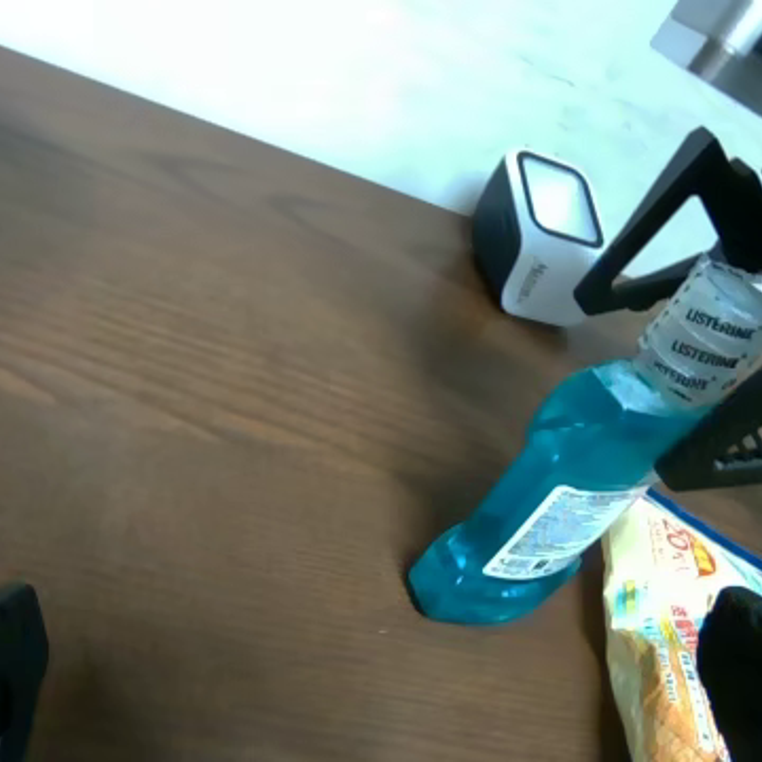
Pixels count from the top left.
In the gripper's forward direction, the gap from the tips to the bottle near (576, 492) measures 12.2 cm.
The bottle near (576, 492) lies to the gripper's right.
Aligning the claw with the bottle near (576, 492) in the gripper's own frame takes 7.1 cm right and 6.3 cm down.
